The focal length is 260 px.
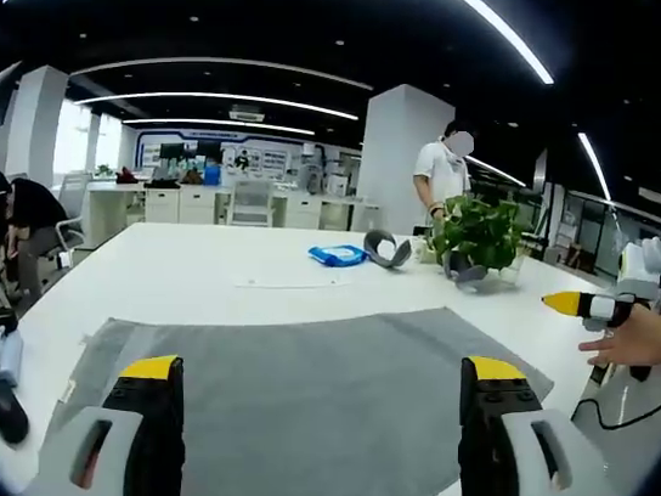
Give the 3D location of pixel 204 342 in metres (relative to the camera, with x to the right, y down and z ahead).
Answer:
(-0.188, 0.141, 0.334)

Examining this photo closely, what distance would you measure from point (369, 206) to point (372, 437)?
3.329 meters

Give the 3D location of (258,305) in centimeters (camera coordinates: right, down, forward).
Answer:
(-13.9, 11.1, 47.5)

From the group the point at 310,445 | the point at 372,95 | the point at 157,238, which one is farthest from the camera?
the point at 372,95

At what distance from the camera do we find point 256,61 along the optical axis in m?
3.123

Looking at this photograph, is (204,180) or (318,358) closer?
(318,358)

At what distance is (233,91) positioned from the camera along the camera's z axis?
14.206 ft

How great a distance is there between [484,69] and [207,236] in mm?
3665

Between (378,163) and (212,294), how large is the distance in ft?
12.582

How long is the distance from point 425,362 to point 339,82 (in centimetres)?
462.5

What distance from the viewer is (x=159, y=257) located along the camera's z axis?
60.3 cm

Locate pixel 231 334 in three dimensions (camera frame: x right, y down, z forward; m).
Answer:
(-0.155, 0.137, 0.368)

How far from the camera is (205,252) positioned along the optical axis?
707 mm

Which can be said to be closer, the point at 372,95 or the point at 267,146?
the point at 372,95

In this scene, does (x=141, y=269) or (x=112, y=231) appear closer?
(x=141, y=269)

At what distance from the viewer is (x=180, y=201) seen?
7.891 ft

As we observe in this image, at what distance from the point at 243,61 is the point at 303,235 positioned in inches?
145.71

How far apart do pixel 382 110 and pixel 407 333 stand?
4284 mm

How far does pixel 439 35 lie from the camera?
6.504ft

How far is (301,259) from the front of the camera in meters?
0.780

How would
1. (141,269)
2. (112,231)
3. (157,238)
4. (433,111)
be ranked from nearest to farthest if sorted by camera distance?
(141,269), (157,238), (112,231), (433,111)

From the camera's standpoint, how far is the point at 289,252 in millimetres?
838

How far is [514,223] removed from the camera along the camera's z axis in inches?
29.54
